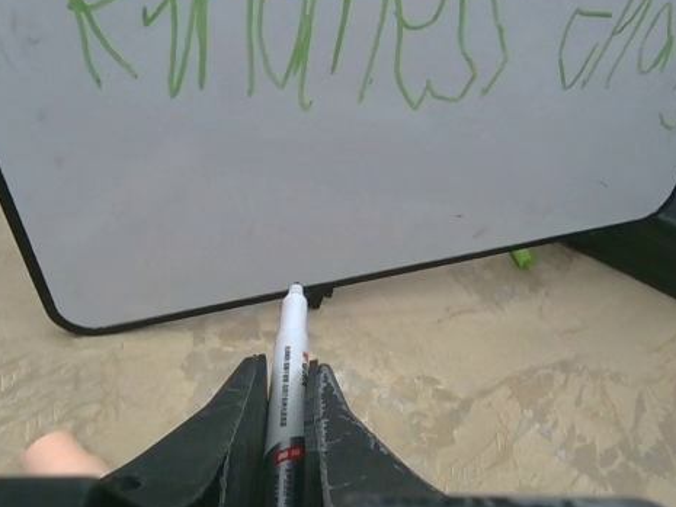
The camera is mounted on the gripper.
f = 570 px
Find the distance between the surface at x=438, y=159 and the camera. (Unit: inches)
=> around 12.9 inches
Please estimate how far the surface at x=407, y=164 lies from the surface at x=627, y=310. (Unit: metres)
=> around 0.253 metres
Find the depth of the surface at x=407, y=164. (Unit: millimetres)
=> around 323 millimetres
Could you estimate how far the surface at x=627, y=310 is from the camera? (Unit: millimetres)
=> around 456 millimetres
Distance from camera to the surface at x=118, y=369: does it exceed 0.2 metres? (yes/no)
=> yes
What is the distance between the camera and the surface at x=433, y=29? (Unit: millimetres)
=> around 291 millimetres
